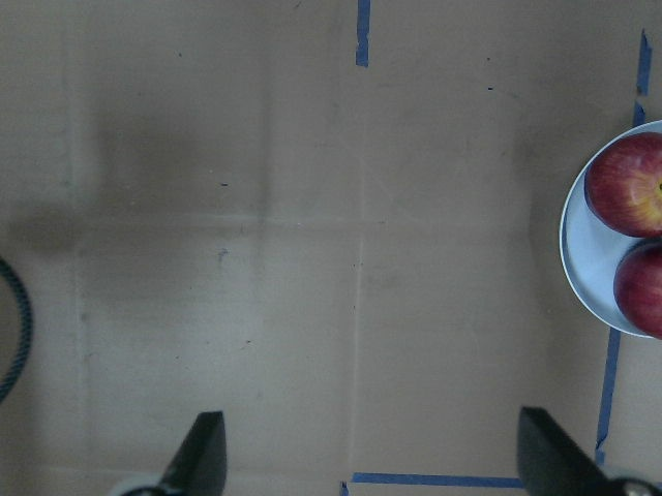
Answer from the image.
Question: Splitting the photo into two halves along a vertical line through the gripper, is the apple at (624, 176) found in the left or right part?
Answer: right

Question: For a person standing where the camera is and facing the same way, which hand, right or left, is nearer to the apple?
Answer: right

